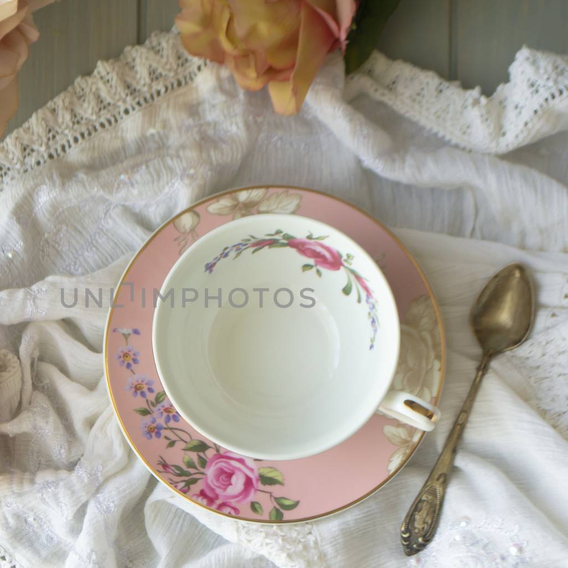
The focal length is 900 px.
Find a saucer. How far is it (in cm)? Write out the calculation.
Location: (223, 465)
Edges: (109, 391), (441, 356)
Size in the image = sqrt((441 - 109)^2 + (391 - 356)^2) = 334 px
Real size: about 14.4 cm
Depth = focal length * real size / size in the image = 900 * 14.4 / 334 = 38.8 cm
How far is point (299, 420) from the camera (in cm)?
39.2
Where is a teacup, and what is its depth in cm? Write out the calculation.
Location: (280, 339)
Edges: (166, 278), (434, 422)
Size in the image = sqrt((434 - 166)^2 + (422 - 278)^2) = 304 px
Real size: about 13.3 cm
Depth = focal length * real size / size in the image = 900 * 13.3 / 304 = 39.4 cm
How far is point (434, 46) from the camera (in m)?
0.416
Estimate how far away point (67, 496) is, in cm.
39.3
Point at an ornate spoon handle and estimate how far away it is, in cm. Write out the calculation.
Location: (437, 480)
Edges: (407, 554), (486, 354)
Size in the image = sqrt((486 - 407)^2 + (554 - 354)^2) = 215 px
Real size: about 9.3 cm
Depth = focal length * real size / size in the image = 900 * 9.3 / 215 = 38.9 cm
